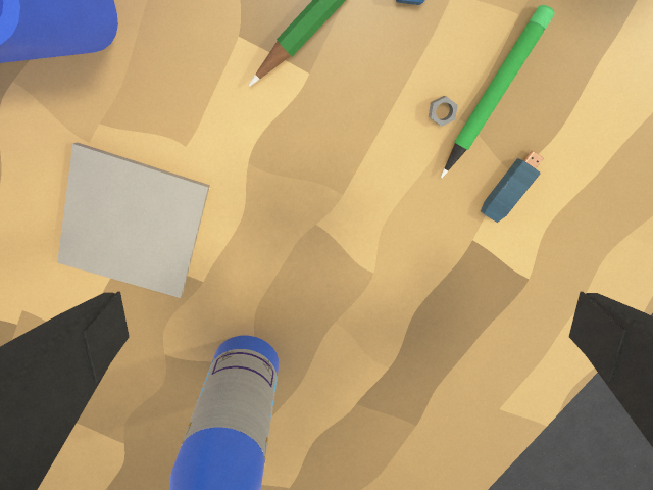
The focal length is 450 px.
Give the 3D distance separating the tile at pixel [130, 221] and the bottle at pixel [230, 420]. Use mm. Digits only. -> 124
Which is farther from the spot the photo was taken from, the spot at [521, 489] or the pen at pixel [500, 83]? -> spot at [521, 489]
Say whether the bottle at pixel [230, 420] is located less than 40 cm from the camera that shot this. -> yes
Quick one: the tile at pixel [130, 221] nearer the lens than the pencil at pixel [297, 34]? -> no
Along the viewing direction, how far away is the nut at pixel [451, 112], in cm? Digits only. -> 23.4
